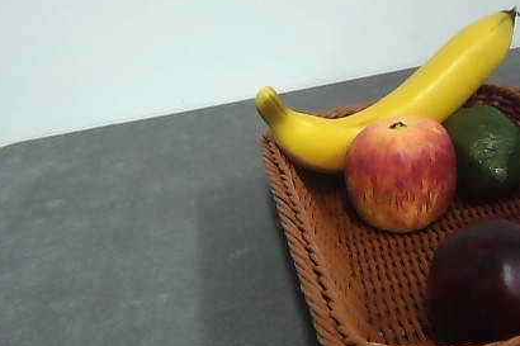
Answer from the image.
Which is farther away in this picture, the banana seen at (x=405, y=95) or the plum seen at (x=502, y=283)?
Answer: The banana
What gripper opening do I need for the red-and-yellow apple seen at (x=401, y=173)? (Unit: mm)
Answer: 68 mm
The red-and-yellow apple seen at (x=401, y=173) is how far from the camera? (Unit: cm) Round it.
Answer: 35 cm
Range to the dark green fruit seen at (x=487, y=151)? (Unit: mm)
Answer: 368 mm
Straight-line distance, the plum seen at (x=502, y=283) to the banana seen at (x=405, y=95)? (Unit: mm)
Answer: 205 mm
